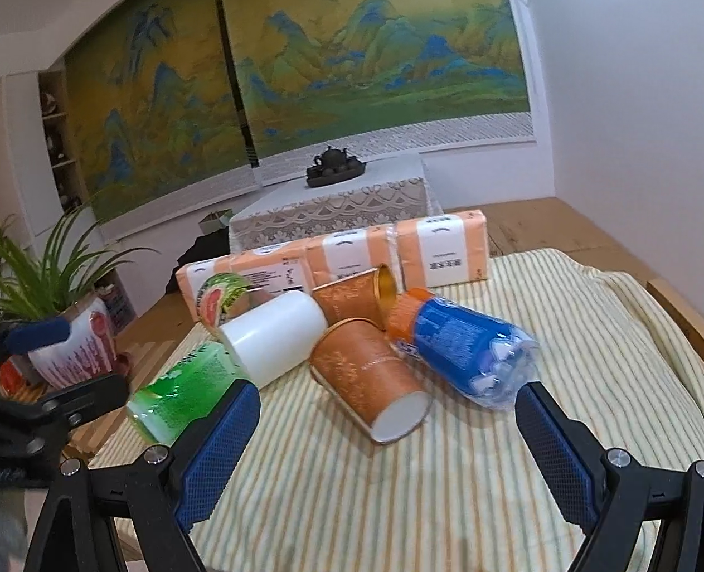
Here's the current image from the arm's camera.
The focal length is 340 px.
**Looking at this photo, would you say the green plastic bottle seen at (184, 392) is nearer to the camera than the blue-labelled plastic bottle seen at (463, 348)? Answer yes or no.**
No

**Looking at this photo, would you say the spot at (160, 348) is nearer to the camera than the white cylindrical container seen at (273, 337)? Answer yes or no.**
No

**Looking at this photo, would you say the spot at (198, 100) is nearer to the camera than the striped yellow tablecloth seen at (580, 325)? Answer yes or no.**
No

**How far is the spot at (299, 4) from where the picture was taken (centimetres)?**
132.3

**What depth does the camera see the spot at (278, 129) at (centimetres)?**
168.0

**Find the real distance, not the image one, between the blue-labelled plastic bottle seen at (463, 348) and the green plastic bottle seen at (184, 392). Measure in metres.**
0.242

